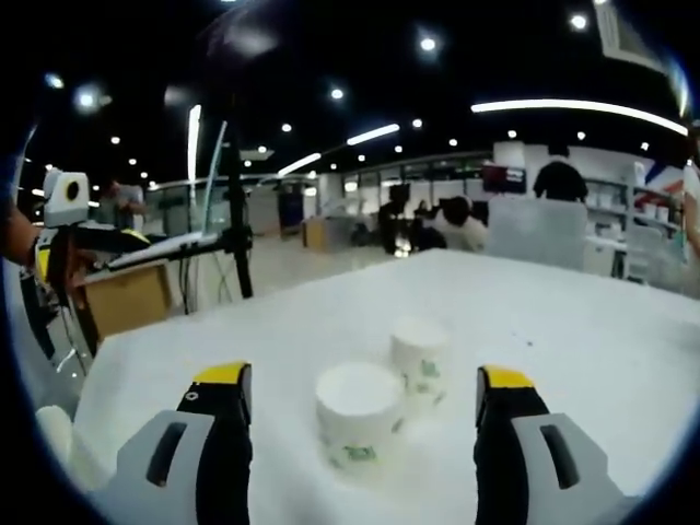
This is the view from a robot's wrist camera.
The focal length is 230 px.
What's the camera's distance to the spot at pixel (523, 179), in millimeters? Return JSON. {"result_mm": 2168}
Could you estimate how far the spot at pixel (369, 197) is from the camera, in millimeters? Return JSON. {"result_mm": 5499}
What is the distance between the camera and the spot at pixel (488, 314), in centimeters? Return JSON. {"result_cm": 36.4}
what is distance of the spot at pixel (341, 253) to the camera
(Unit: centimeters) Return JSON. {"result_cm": 501.1}
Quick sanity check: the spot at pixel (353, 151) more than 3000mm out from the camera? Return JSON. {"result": true}
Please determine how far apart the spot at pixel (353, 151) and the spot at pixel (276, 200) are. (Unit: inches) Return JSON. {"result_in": 91.8}
